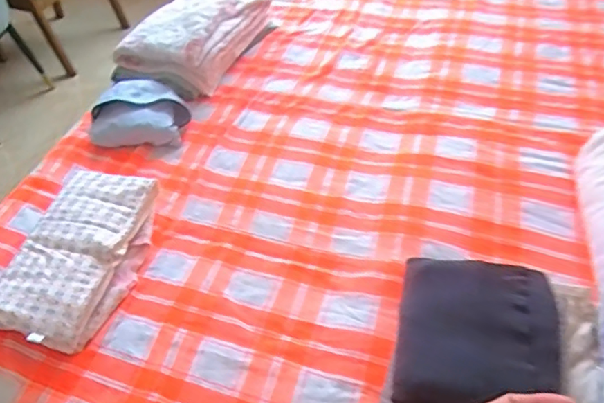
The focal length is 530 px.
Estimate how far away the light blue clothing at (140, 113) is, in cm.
144.7
